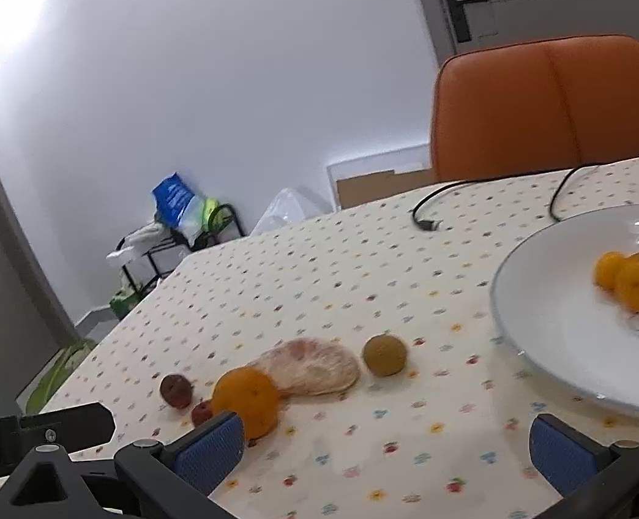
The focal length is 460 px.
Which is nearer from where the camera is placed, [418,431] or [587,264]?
[418,431]

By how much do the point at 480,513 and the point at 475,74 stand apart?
22.36 inches

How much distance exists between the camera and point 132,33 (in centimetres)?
174.8

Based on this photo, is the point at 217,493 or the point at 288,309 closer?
the point at 217,493

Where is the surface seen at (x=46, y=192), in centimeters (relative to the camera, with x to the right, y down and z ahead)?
(-160.9, -42.5, 231.6)

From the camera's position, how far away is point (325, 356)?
280mm

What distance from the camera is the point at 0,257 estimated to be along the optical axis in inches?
87.90

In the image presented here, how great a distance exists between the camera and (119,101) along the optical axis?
75.64 inches

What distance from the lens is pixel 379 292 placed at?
1.182 ft

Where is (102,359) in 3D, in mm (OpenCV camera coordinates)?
(-232, 98, 436)

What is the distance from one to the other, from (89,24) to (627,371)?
2.363m

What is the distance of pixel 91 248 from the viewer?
2389mm

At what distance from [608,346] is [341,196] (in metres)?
1.587

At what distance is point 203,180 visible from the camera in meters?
1.984

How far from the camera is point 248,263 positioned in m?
0.524

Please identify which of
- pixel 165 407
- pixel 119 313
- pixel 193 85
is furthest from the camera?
pixel 119 313

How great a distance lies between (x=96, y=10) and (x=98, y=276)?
146.6cm

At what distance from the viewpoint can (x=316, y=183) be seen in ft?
6.051

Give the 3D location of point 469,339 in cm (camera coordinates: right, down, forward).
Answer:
(9.1, 4.8, 26.5)

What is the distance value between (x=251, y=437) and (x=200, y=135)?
1.827m

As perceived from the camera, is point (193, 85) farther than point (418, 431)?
Yes

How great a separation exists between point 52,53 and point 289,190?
153.2 cm

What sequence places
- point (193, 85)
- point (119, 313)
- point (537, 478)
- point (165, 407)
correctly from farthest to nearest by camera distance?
point (119, 313) → point (193, 85) → point (165, 407) → point (537, 478)
